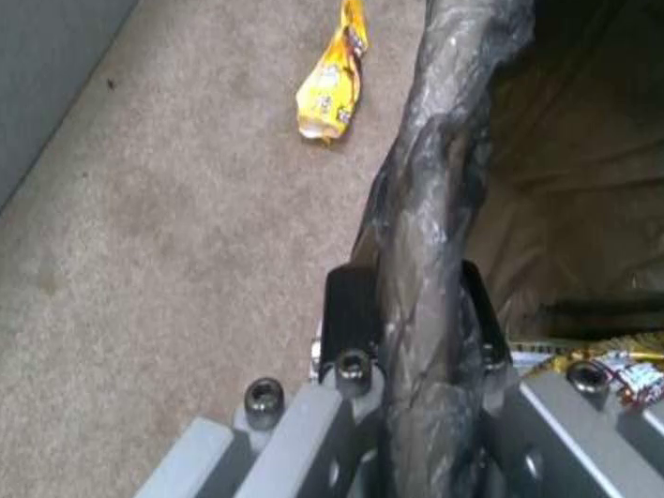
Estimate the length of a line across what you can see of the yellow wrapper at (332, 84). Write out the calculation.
Real span: about 16.5 cm
Endpoints: (310, 138), (362, 12)
Span in pixels = sqrt((362 - 310)^2 + (138 - 12)^2) = 136 px
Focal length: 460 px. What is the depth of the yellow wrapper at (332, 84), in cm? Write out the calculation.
Depth = focal length * real span / span in pixels = 460 * 16.5 / 136 = 55.8 cm
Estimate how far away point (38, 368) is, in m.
0.43
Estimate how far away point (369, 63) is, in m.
0.64
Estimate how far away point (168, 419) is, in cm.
42.0
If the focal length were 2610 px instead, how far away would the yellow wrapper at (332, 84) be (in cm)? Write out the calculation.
Depth = focal length * real span / span in pixels = 2610 * 16.5 / 136 = 316.7 cm
